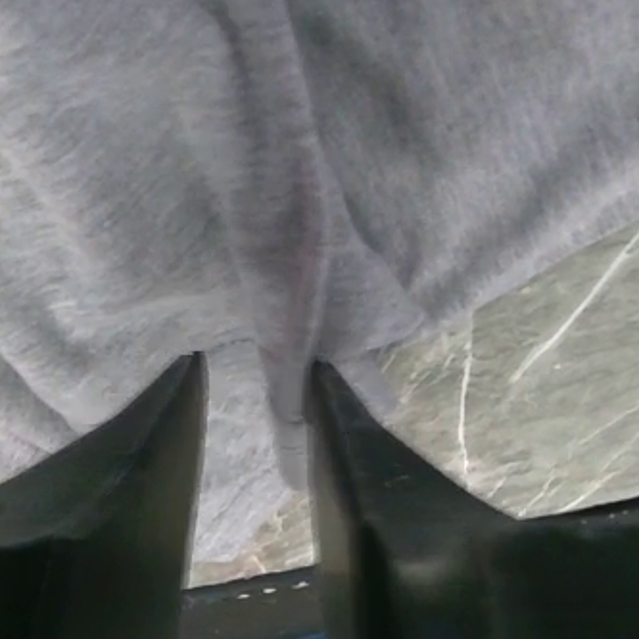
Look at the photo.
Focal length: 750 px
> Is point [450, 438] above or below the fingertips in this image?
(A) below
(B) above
(A)
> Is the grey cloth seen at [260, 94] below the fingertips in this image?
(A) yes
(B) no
(B)
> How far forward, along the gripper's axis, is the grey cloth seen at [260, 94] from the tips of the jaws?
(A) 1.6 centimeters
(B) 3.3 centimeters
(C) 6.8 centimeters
(B)
